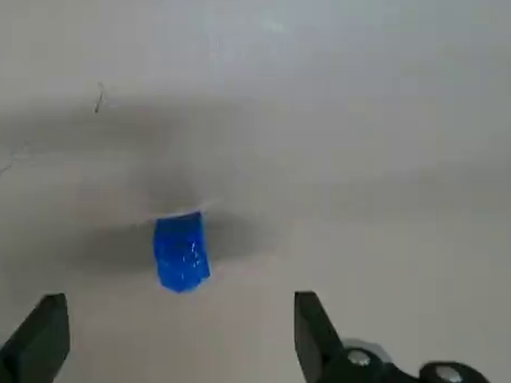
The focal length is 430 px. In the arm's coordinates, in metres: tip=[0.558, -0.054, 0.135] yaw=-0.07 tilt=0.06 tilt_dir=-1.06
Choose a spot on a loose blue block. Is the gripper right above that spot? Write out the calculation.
Loose blue block: pixel (180, 252)
Spot straight below the gripper: (188, 197)
Error right in the image ≈ -0.005 m
Error up in the image ≈ -0.020 m
Image right, in the arm's axes = (cos(yaw), sin(yaw)) = (cos(-0.07), sin(-0.07)) = (0.998, -0.070)
Image up, in the arm's axes = (-sin(yaw), cos(yaw)) = (0.070, 0.998)
Move = error right × image right + error up × image up = -0.005 × (0.998, -0.070) + (-0.020) × (0.070, 0.998) = (-0.006, -0.020) m
Target = tip + move = (0.558, -0.054) + (-0.006, -0.020) = (0.552, -0.074) m
Length of the move = √((-0.006)² + (-0.020)²) = 0.021 m
Lined up (within 0.02 m)? 0.021 ≥ 0.02, so no
